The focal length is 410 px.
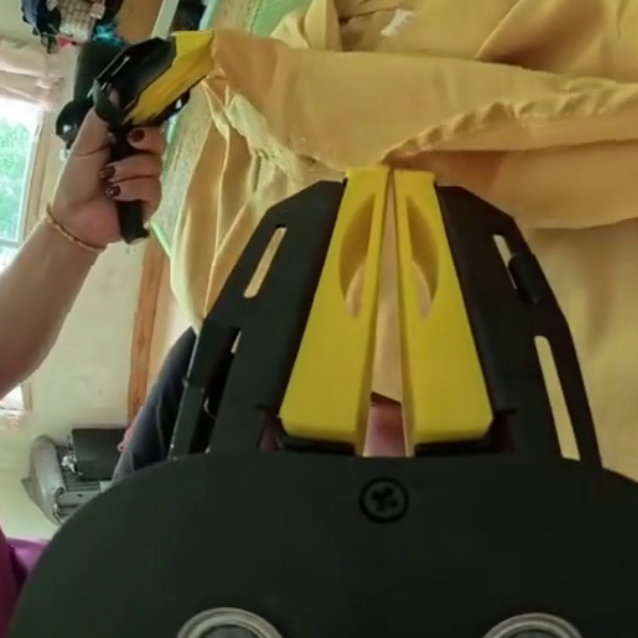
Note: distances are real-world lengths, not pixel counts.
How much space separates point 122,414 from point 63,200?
13.547 feet

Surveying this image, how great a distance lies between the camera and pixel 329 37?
0.28 m

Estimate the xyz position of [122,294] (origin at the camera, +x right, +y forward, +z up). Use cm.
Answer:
(-167.6, 338.8, 12.9)

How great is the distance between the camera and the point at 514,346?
7.2 cm

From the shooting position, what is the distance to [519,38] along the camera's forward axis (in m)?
0.15

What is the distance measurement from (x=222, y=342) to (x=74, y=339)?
3.91 meters

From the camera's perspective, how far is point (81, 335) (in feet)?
11.11

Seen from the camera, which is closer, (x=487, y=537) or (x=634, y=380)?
(x=487, y=537)

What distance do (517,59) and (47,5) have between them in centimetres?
237.7

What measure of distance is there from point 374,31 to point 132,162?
22.5 cm

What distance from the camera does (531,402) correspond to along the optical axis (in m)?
0.07

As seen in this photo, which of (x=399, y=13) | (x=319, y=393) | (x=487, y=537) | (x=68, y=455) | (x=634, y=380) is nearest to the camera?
(x=487, y=537)

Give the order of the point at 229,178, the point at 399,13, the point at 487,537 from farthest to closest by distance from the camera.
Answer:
the point at 229,178, the point at 399,13, the point at 487,537

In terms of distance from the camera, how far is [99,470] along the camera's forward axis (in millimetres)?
3720

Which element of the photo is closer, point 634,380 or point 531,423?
point 531,423

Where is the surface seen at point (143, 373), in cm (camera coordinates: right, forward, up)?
(-159.3, 370.0, -55.4)

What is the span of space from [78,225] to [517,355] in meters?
0.35

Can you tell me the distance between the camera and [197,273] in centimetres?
52.5

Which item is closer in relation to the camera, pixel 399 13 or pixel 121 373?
pixel 399 13

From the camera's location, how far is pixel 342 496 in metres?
0.06

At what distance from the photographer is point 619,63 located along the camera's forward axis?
0.12 m

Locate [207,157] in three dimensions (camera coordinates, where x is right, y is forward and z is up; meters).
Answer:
(-0.160, 0.528, 0.211)

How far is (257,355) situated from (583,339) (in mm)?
144
